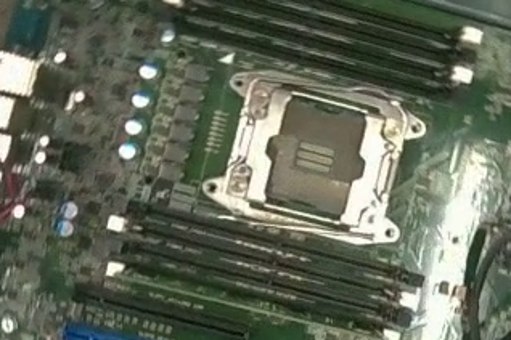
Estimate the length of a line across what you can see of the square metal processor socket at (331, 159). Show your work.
True span ~ 8.3 cm
Opposite edges: (236, 138), (394, 174)
Span in the image = sqrt((394 - 236)**2 + (174 - 138)**2) = 162 px
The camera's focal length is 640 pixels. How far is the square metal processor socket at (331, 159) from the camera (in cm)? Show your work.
Distance = focal length * true span / span in the image = 640 * 8.3 / 162 = 32.8 cm
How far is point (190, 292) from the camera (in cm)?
32.4
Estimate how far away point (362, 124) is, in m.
0.326
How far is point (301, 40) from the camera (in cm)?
32.6
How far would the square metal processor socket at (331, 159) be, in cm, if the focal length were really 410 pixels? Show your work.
Distance = focal length * true span / span in the image = 410 * 8.3 / 162 = 21.0 cm
